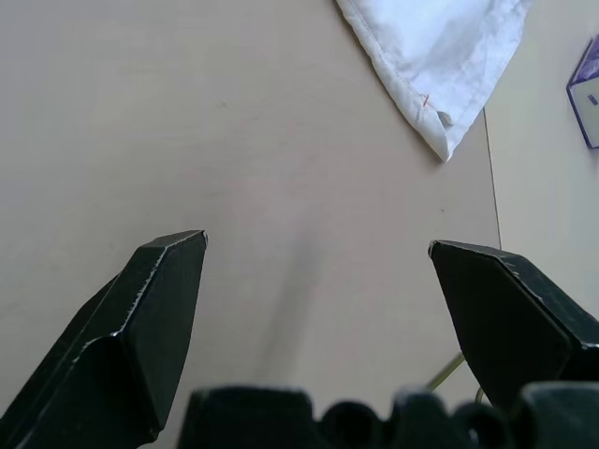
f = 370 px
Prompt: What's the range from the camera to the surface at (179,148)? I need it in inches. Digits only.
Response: 5.7

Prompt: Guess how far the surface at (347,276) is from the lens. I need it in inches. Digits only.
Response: 7.6

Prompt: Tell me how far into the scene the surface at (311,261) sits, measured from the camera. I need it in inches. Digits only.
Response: 7.1

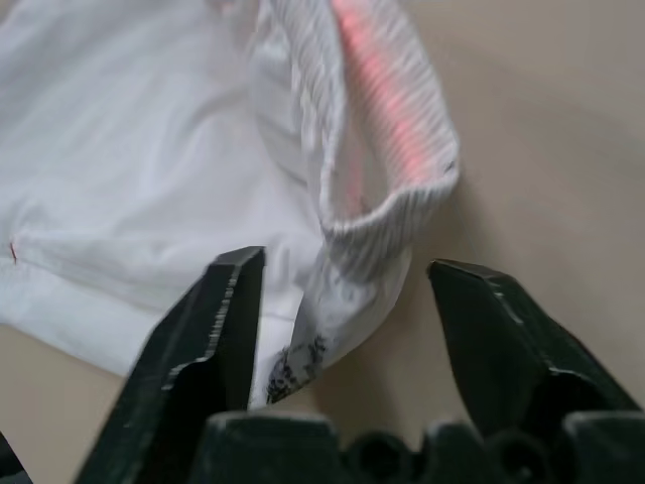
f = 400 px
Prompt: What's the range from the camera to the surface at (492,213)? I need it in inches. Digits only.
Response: 5.1

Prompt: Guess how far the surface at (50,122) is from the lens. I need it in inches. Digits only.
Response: 9.0

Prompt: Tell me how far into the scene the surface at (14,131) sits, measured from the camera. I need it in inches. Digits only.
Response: 9.1

